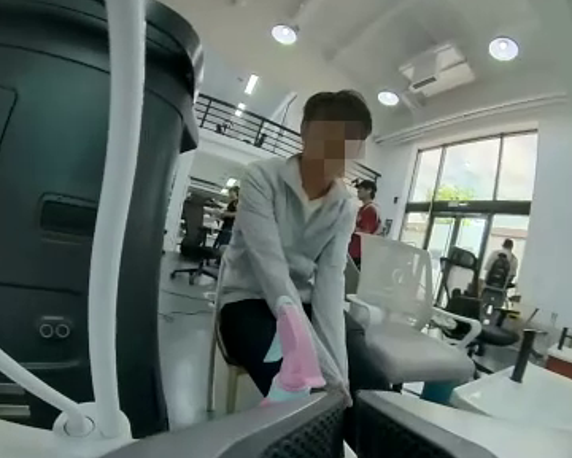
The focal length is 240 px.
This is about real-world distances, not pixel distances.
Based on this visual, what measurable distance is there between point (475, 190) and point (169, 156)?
601.0 cm

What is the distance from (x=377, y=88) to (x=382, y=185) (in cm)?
274.0

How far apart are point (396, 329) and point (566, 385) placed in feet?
2.578

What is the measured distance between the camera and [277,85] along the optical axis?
5.816 meters

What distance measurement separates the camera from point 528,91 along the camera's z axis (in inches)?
118.18

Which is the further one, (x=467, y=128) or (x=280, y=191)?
(x=467, y=128)

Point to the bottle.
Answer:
(293, 352)

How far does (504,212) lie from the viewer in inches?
144.34

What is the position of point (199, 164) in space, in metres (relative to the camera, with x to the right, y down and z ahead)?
(-2.009, -1.501, 5.729)

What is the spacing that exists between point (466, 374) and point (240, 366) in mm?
890

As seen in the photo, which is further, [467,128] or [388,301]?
[467,128]

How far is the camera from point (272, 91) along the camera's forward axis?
5.875 metres

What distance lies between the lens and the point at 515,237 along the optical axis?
332.2cm

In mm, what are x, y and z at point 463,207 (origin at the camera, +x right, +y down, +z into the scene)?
(3984, -672, 4613)

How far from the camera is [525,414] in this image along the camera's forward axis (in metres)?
0.273

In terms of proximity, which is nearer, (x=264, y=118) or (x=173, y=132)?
(x=173, y=132)

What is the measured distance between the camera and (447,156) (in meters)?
5.412

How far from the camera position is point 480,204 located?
4.212 meters
